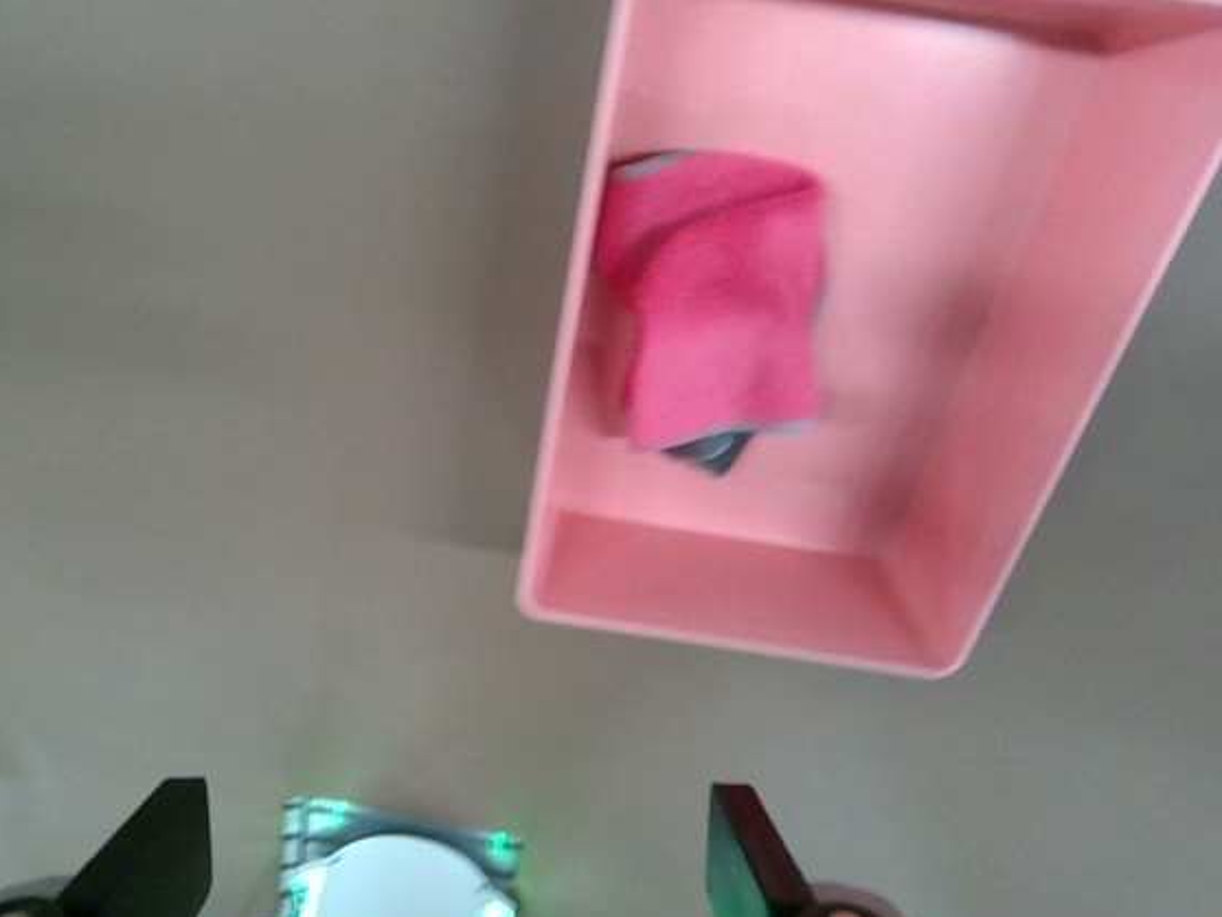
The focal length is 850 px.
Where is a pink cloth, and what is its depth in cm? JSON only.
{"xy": [707, 248], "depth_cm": 41.5}
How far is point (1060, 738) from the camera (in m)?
0.60
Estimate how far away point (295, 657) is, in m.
0.61
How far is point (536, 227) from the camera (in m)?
0.45
